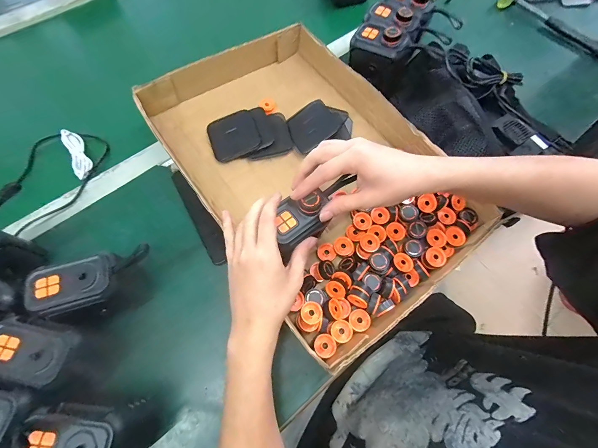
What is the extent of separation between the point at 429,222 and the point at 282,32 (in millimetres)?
389

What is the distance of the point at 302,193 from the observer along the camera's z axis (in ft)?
1.005

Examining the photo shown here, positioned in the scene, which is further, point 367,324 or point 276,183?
point 276,183

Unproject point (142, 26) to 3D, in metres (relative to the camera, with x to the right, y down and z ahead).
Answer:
(-0.405, -0.511, 0.743)

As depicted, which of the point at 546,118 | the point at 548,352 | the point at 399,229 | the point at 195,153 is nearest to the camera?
the point at 548,352

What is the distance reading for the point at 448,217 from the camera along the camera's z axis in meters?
0.408

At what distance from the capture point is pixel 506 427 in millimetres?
232

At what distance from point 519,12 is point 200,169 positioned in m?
0.720

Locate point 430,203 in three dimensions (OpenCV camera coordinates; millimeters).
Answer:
(181, -28, 396)

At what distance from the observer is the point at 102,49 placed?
0.728 metres

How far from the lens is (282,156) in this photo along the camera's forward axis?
447mm

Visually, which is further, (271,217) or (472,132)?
(472,132)

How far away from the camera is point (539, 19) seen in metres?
0.583

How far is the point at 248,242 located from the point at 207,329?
15.5cm

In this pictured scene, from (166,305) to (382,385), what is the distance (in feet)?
1.031

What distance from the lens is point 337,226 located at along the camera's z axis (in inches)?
16.38

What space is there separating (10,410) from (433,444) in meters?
0.391

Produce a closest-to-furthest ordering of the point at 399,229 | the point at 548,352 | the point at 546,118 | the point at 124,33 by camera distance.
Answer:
the point at 548,352 < the point at 399,229 < the point at 546,118 < the point at 124,33

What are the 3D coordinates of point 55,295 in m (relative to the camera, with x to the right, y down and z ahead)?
(-0.245, 0.072, 0.289)

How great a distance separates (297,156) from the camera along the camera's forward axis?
0.450 metres

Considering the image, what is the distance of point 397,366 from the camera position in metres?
0.428

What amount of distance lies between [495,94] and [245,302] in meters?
0.495

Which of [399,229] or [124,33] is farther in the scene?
[124,33]
